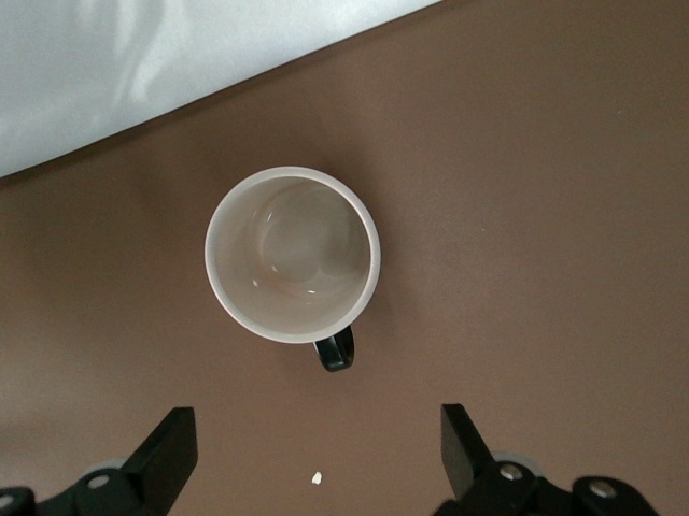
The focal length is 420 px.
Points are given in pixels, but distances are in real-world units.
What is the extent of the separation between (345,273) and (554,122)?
7.05 inches

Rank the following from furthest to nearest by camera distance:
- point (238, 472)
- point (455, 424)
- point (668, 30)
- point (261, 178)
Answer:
point (238, 472) → point (668, 30) → point (261, 178) → point (455, 424)

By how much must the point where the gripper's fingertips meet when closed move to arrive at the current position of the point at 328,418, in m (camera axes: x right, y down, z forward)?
(-0.003, 0.064, 0.160)

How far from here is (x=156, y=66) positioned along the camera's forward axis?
11.59 inches

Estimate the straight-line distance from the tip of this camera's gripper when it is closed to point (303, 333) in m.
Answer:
0.071

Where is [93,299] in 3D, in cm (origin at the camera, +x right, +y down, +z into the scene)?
(-19.9, 3.1, 32.5)

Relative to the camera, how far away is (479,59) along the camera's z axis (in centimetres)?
28.1

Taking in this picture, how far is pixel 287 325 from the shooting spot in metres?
0.243

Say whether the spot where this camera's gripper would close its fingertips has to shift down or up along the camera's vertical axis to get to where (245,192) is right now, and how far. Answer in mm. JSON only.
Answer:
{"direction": "up", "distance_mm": 97}

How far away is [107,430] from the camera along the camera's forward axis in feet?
1.112

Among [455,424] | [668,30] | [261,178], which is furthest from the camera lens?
[668,30]

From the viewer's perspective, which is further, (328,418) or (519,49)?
(328,418)

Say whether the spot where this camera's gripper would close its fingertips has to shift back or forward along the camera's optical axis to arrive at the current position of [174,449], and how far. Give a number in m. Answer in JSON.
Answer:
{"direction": "back", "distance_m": 0.033}

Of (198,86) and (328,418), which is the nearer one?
(198,86)

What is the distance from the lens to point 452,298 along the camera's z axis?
30.4 centimetres

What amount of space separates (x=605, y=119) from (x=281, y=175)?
0.735ft

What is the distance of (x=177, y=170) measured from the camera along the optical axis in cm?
30.6

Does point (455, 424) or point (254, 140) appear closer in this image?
point (455, 424)

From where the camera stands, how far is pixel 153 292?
12.60 inches

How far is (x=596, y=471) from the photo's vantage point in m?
0.313

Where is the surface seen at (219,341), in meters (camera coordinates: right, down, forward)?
(-0.099, 0.063, 0.322)

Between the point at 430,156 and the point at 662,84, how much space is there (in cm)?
15.9

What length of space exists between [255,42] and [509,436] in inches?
13.51

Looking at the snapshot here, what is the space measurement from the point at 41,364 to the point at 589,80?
464 millimetres

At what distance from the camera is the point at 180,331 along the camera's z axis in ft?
1.059

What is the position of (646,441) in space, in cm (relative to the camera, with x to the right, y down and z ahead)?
(22.3, 13.5, 30.7)

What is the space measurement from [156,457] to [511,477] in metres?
0.096
